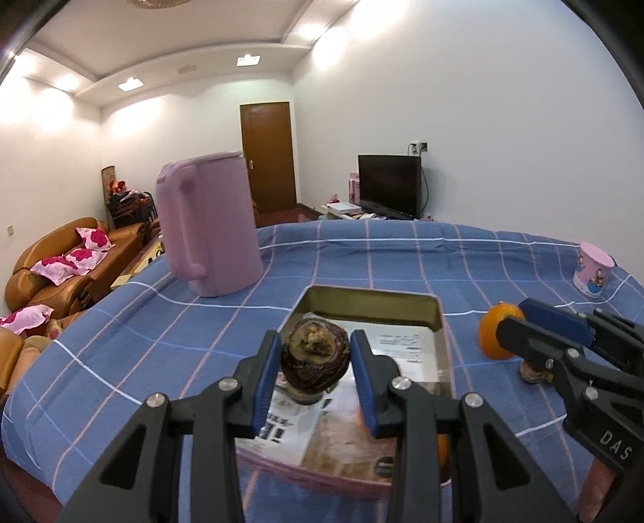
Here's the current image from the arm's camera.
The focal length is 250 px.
To remove the pink kettle from the shot by discarding one half, left or right, which half goes?
[A] left
[B] right
Answer: [A] left
Is it correct to say that the brown taro root sits nearer to the camera than the pink kettle?
[A] no
[B] yes
Answer: [B] yes
Suppose the picture is reflected across a vertical line. Would the pink kettle then sit to the right or left of the brown taro root?
[A] left
[B] right
Answer: [B] right
Does the brown taro root fail to be farther from the lens than the pink kettle?
[A] no
[B] yes
Answer: [B] yes
Suppose the brown taro root is rotated so it points at the orange at (488, 342). Does it then point right or left in the camera's view?
[A] right
[B] left
Answer: [A] right
